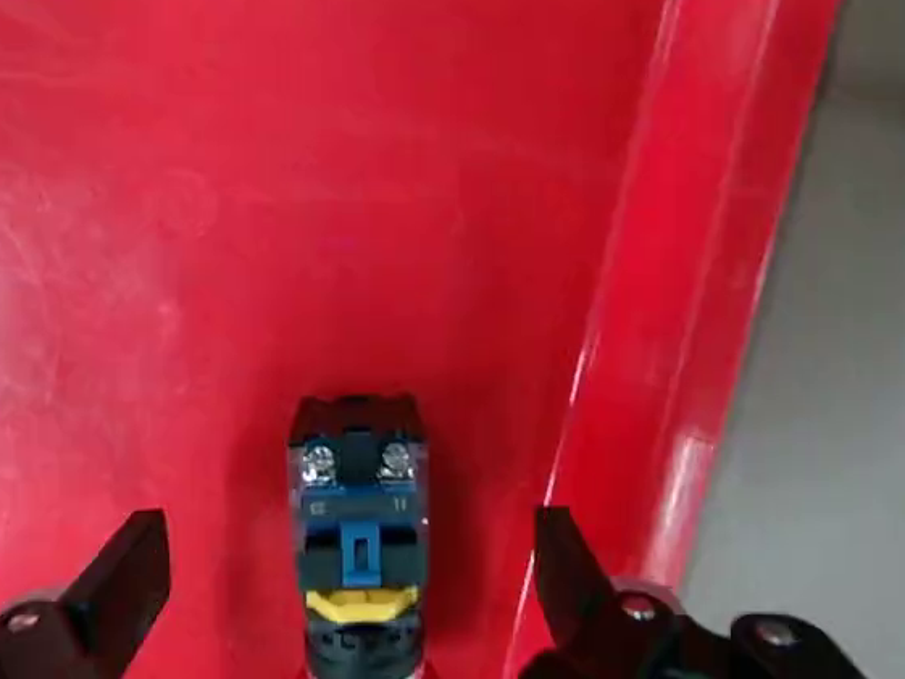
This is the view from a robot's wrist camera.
hand-cam up/down offset from the tool axis to the glossy red plastic tray at x=116, y=147	9.1 centimetres up
the glossy red plastic tray at x=116, y=147 z-depth	15.3 centimetres
the glossy red plastic tray at x=116, y=147 left-right relation to gripper	left
